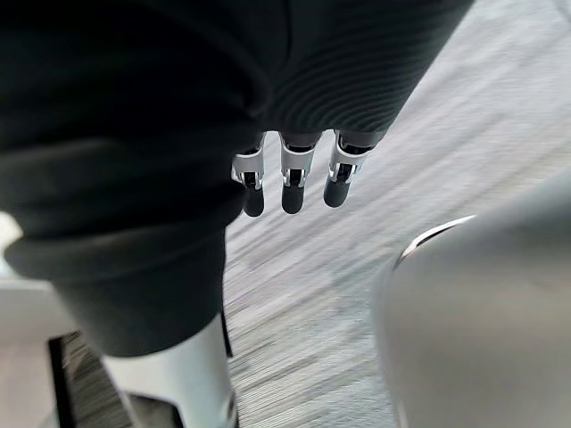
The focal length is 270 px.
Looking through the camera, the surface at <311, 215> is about 639 millimeters away.
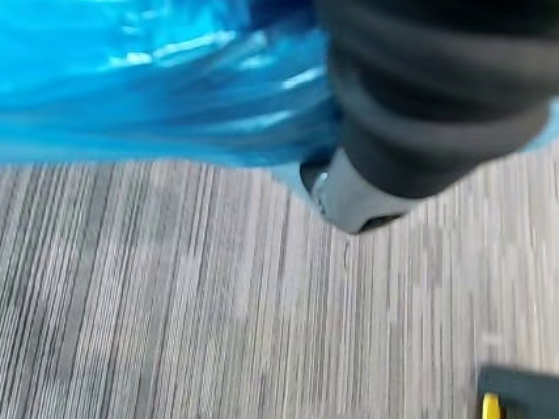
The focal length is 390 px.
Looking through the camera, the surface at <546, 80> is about 66 millimeters away.
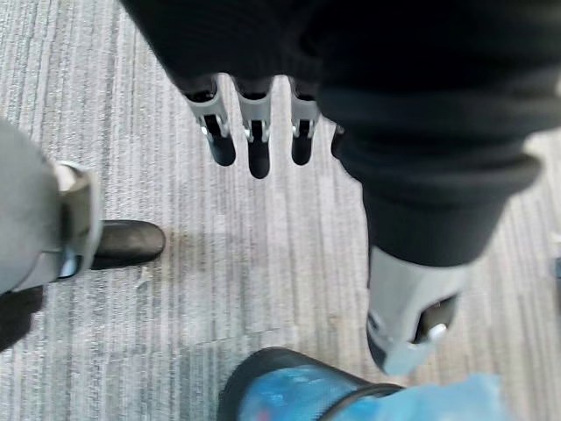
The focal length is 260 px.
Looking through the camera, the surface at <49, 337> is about 335 millimeters away.
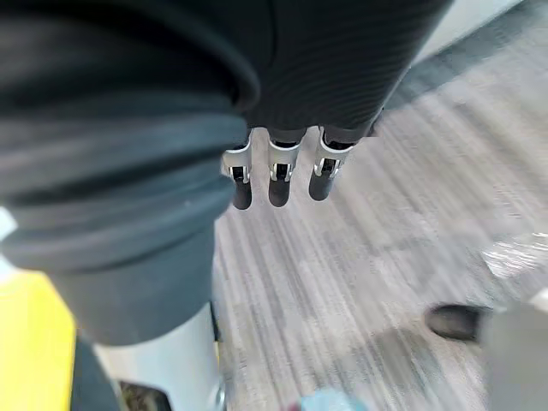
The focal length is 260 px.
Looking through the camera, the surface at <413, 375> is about 483 millimeters away.
